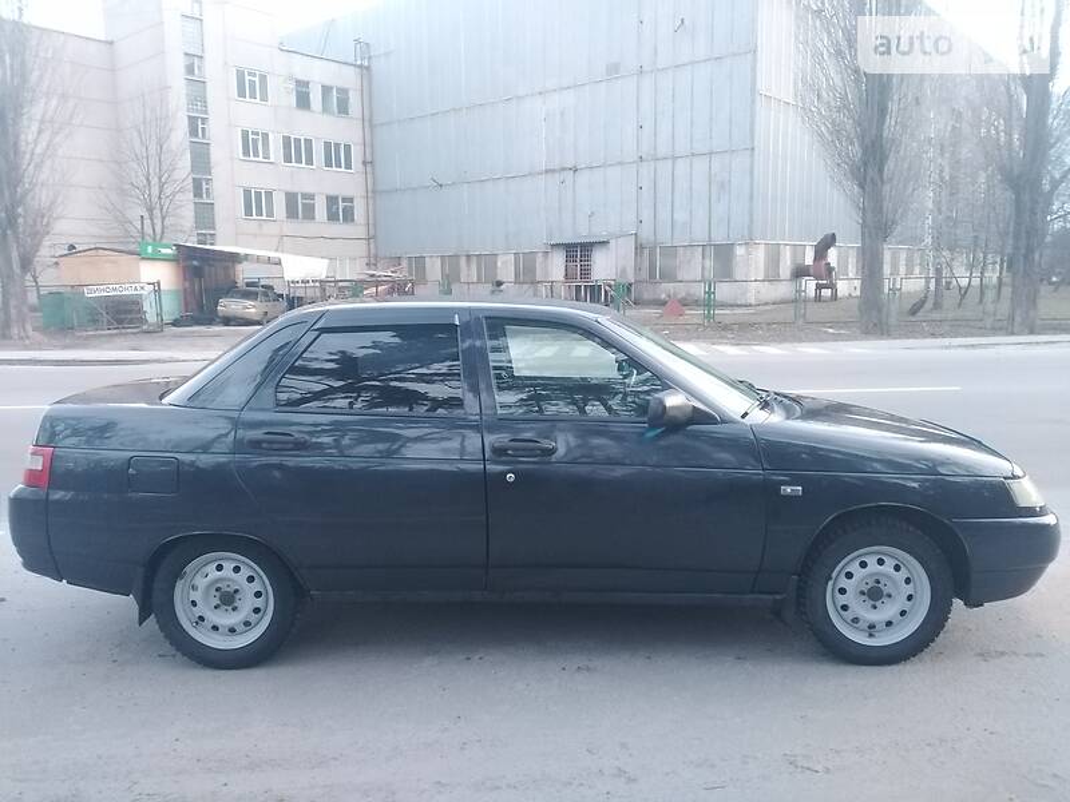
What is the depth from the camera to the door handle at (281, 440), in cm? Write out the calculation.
Opposite edges: (245, 440), (309, 442)
Physical size across the line of sight ≈ 23.4 cm
Size in the image = sqrt((309 - 245)^2 + (442 - 440)^2) = 64 px
Focal length ≈ 800 px
Depth = focal length * physical size / size in the image = 800 * 23.4 / 64 = 292.5 cm
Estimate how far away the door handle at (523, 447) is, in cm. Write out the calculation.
Opposite edges: (491, 448), (556, 448)
Physical size across the line of sight ≈ 23.8 cm
Size in the image = 556 - 491 = 65 px
Depth = focal length * physical size / size in the image = 800 * 23.8 / 65 = 292.9 cm
